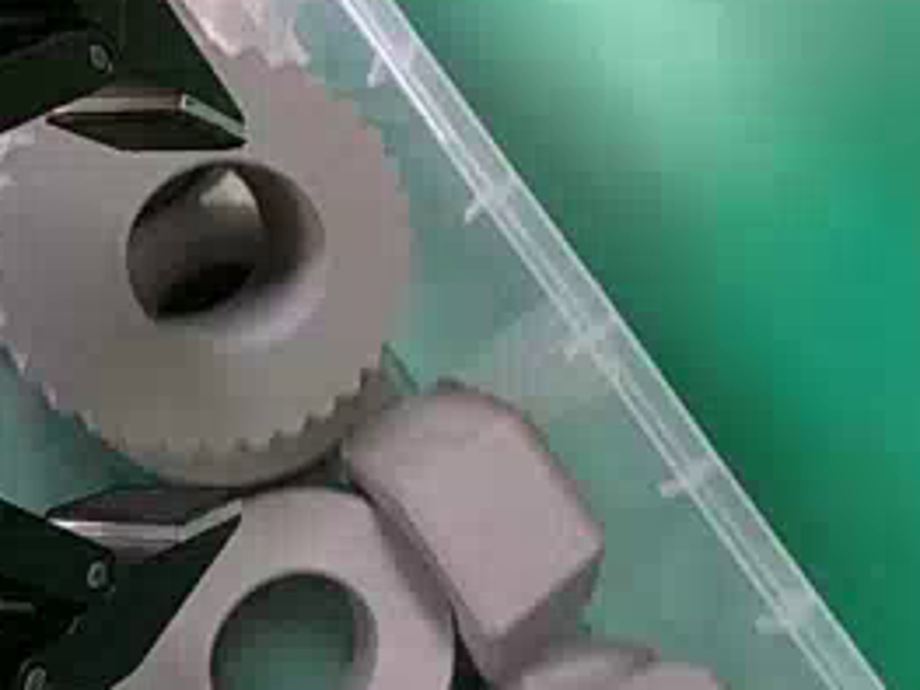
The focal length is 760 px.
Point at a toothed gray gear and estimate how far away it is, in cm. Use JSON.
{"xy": [204, 390], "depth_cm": 19.3}
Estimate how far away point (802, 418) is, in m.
0.408
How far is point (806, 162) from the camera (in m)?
0.450
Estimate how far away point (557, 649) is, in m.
0.281
